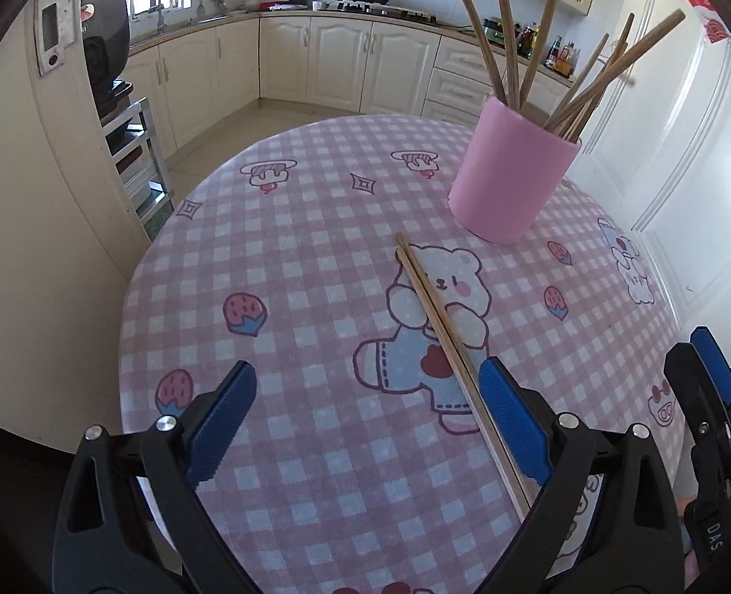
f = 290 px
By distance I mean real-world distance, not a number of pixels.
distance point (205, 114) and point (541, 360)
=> Roughly 1.941 m in a straight line.
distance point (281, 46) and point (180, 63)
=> Roughly 0.755 m in a straight line.
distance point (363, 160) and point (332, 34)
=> Roughly 1.742 m in a straight line.
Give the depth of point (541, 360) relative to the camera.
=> Around 0.174 m.
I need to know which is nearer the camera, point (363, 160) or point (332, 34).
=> Going with point (363, 160).
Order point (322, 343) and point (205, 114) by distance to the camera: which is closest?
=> Point (322, 343), I think.
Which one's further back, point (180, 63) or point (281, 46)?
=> Farther: point (281, 46)
